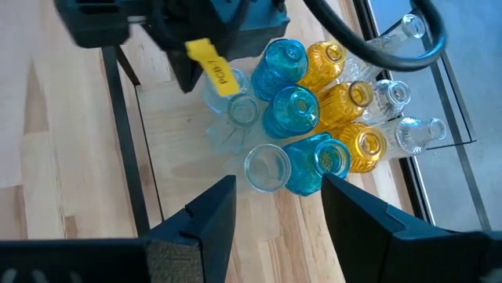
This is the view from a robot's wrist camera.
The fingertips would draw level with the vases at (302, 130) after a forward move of 8.5 in.
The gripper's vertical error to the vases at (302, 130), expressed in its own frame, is 1.8 in down.
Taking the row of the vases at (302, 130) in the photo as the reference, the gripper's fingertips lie below it.
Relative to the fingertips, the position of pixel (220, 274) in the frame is lower.
